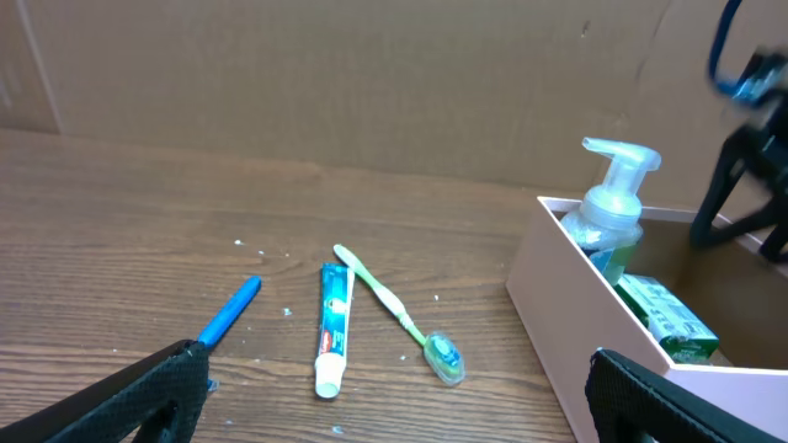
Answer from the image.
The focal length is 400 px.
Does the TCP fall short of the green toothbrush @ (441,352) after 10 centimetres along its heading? Yes
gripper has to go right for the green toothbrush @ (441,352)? Yes
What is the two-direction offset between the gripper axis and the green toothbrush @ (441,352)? Right 3.4 centimetres and down 14.5 centimetres
